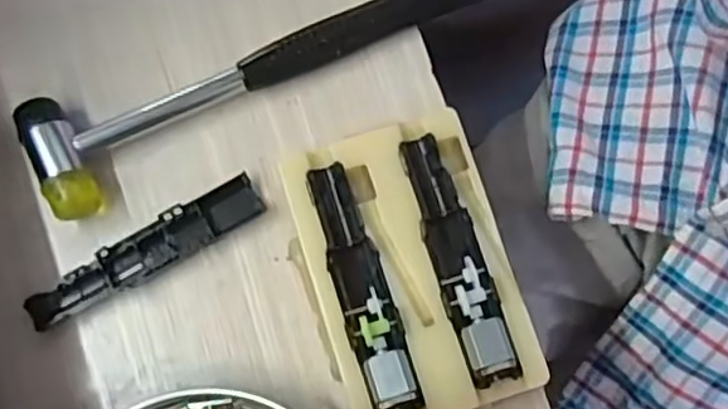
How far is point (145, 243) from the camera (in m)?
0.36
